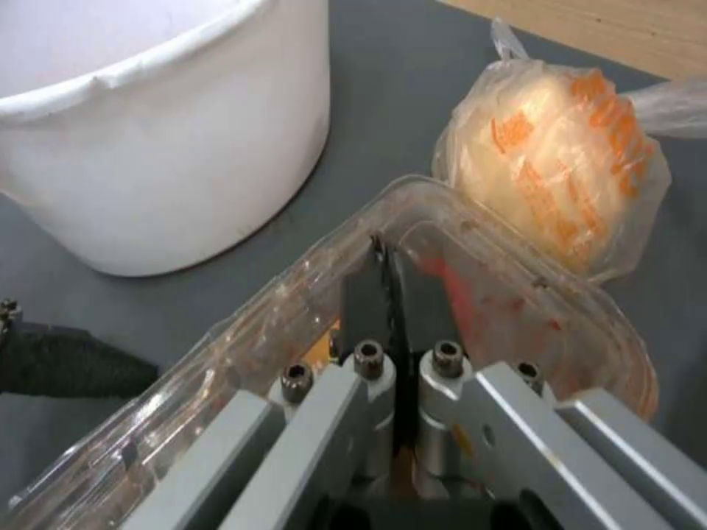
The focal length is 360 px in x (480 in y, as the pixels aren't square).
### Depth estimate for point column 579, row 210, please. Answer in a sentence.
From where the picture was taken, point column 579, row 210 is about 14.2cm away.

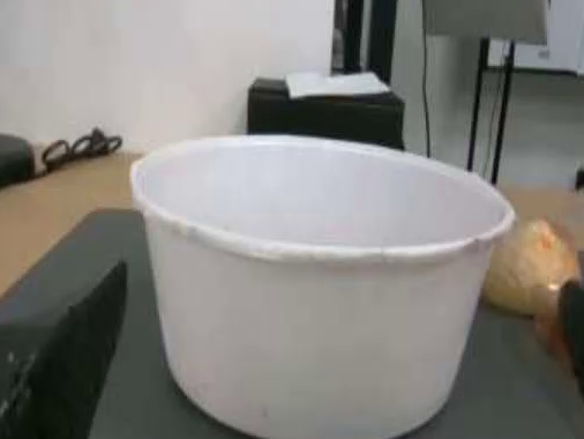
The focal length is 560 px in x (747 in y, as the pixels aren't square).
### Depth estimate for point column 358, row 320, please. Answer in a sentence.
From where the picture was taken, point column 358, row 320 is about 24.4cm away.

